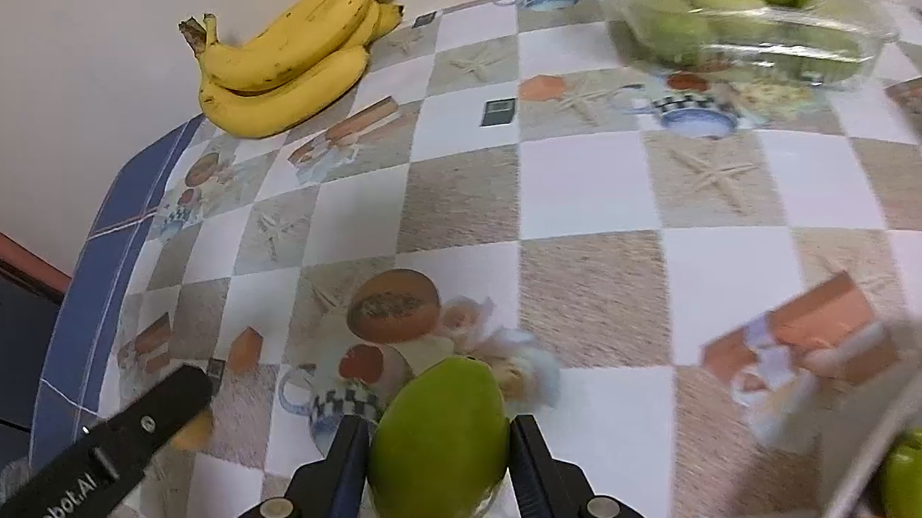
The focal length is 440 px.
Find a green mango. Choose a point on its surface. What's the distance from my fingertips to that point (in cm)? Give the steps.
Where the fingertips would meet: pixel (437, 436), depth ≈ 12.9 cm
Green mango: pixel (437, 453), depth ≈ 10.4 cm
Forward = object depth - fingertip depth = 10.4 - 12.9 = -2.5 cm
Right of the fingertips ≈ 0.0 cm
Down from the fingertips ≈ -0.3 cm
Distance = √(forward² + right² + down²) = √((-2.5)² + 0.0² + (-0.3)²) = 2.5 cm
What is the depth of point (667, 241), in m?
0.17
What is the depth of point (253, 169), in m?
0.33
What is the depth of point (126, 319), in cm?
34.1
